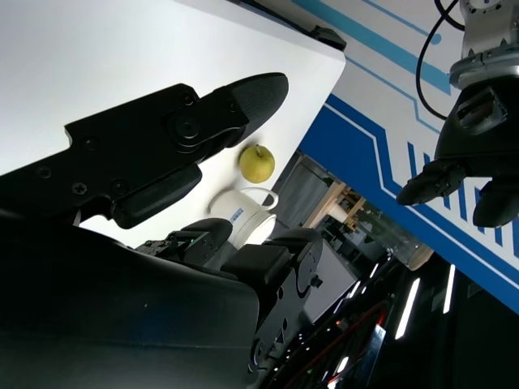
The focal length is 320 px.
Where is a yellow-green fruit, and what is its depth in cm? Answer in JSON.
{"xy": [256, 160], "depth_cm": 54.9}
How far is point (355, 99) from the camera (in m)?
1.074
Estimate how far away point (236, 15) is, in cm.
32.4
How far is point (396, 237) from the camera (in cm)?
165.4
